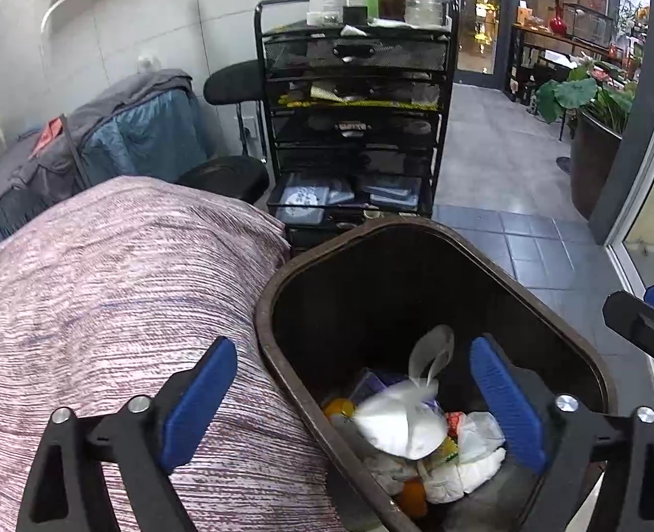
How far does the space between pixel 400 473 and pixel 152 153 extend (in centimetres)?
93.7

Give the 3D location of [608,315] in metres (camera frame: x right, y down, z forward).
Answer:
(0.126, 0.025, 0.101)

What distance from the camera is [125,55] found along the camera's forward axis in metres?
0.929

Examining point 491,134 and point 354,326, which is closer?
point 354,326

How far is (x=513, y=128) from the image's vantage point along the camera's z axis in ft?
7.440

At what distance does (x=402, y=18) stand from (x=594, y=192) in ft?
5.180

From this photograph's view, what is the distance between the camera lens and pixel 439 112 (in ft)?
1.663

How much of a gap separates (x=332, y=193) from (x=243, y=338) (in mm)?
519

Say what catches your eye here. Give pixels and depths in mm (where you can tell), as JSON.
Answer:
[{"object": "black mesh drawer cart", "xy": [354, 111]}, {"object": "white face mask", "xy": [398, 422]}, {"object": "potted plant", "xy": [593, 121], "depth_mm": 1089}, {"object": "dark brown trash bin", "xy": [271, 287], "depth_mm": 265}, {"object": "purple striped cover", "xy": [95, 318], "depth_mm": 184}]

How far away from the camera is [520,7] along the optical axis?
224.5 centimetres

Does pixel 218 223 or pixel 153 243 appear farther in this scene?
pixel 218 223

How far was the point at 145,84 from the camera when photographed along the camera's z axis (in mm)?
776

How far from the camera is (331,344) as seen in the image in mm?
378

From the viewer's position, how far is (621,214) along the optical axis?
3.050ft

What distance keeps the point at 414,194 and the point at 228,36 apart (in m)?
0.862

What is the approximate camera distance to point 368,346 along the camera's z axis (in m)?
0.440

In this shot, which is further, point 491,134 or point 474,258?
point 491,134

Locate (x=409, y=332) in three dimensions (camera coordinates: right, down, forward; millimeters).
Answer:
(112, 92, 419)
